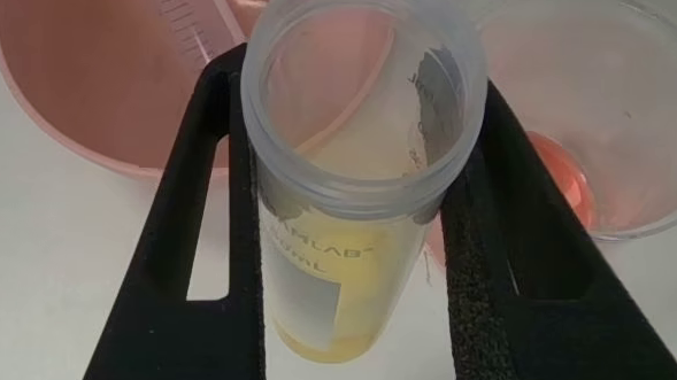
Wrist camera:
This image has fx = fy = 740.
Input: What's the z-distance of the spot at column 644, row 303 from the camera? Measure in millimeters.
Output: 303 mm.
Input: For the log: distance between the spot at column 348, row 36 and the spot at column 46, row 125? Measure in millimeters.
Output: 157 mm.
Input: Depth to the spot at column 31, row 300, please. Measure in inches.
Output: 11.7 in.
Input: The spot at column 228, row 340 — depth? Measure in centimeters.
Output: 7.6 cm.
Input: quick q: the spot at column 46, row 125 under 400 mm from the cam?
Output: Yes.
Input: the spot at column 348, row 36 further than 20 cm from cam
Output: No.
